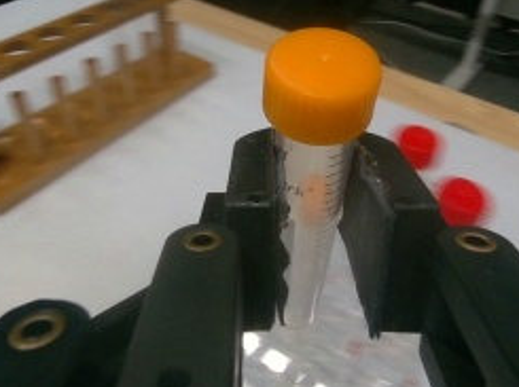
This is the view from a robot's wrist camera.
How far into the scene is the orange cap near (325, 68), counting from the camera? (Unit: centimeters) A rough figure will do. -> 6
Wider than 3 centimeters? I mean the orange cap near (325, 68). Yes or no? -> no
